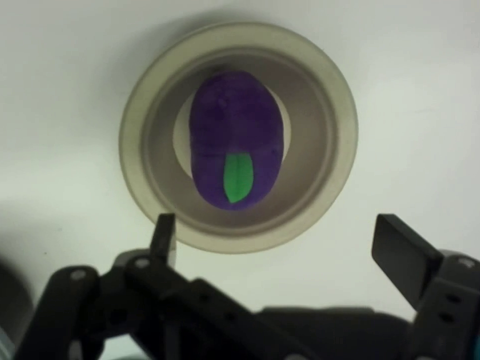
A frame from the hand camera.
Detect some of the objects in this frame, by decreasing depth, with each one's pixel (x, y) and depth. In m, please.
beige bowl: [318, 100]; 0.238 m
purple toy eggplant: [236, 125]; 0.202 m

